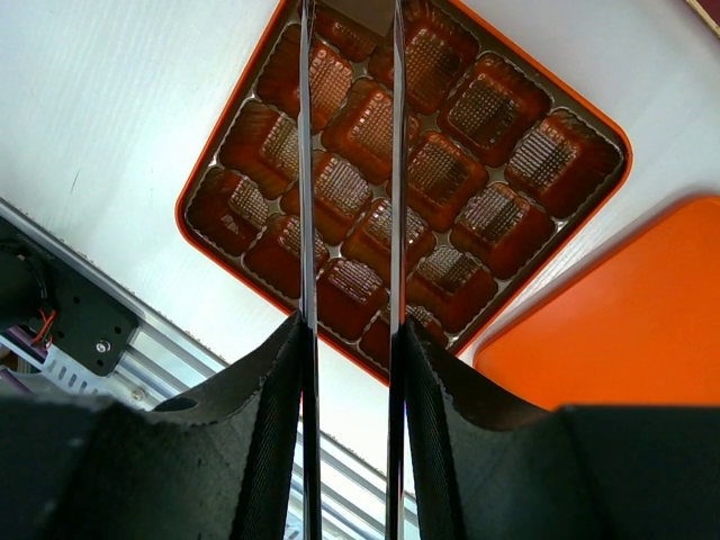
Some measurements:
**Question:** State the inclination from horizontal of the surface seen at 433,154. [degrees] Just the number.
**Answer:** 4

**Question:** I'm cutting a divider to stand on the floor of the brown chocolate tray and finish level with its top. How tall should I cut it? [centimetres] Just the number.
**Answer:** 4.1

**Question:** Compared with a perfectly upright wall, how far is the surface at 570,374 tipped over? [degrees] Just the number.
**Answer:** 89

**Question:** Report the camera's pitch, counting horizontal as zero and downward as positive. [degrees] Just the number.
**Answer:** 68

